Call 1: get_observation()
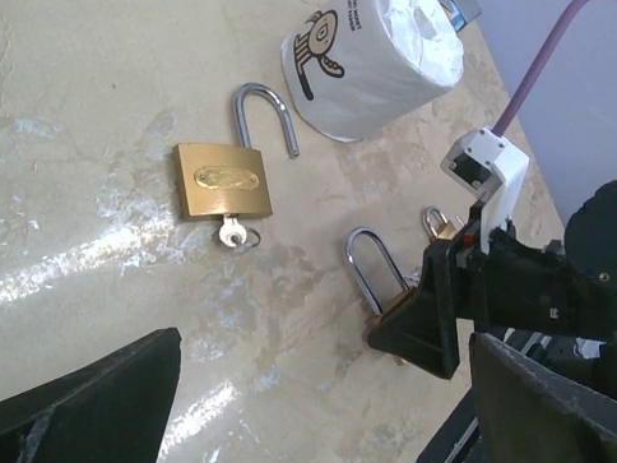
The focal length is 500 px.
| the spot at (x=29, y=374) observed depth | 26 cm. |
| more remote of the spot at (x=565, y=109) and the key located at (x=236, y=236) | The spot at (x=565, y=109). |
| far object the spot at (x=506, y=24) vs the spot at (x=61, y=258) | The spot at (x=506, y=24). |
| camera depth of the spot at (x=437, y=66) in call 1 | 38 cm. |
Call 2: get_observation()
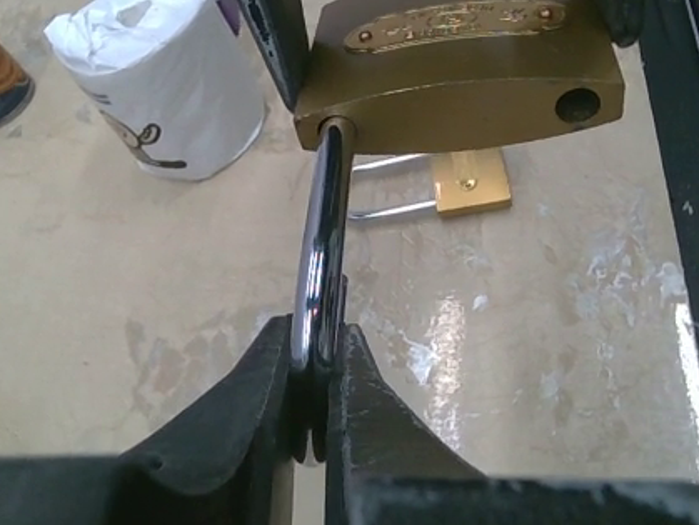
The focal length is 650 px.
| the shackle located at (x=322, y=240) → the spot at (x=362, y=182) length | 32 cm. |
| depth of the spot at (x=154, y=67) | 40 cm. |
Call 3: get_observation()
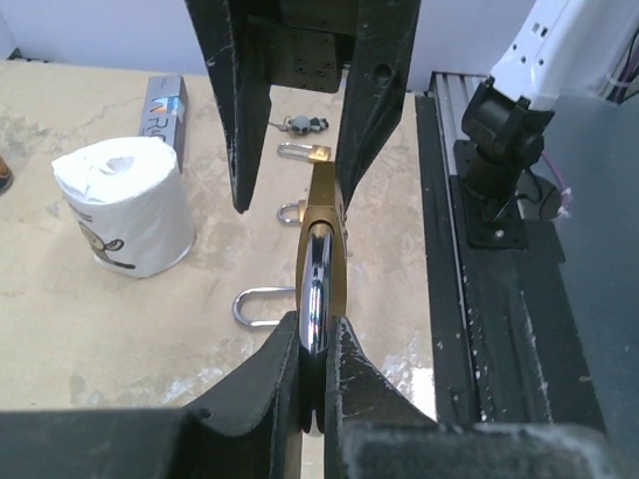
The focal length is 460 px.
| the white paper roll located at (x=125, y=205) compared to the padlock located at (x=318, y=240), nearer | The padlock. |
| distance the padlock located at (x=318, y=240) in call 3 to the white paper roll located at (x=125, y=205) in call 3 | 34 cm. |
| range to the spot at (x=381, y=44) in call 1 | 36 cm. |
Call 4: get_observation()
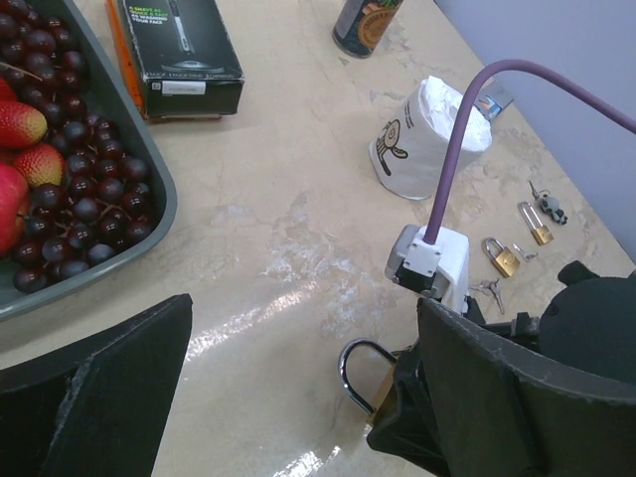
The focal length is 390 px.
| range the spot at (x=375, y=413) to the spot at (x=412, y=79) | 54 cm. |
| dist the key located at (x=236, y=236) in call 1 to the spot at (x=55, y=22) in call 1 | 17 cm. |
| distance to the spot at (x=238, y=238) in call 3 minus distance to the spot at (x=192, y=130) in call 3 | -13 cm. |
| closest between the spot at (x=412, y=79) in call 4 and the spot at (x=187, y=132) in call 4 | The spot at (x=187, y=132) in call 4. |
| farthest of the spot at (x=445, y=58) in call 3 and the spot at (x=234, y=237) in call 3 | The spot at (x=445, y=58) in call 3. |
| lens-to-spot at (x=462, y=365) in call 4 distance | 10 cm. |
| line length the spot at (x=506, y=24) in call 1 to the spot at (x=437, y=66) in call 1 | 44 cm. |
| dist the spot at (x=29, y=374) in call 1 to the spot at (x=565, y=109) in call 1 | 73 cm. |
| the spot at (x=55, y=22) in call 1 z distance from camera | 32 cm. |
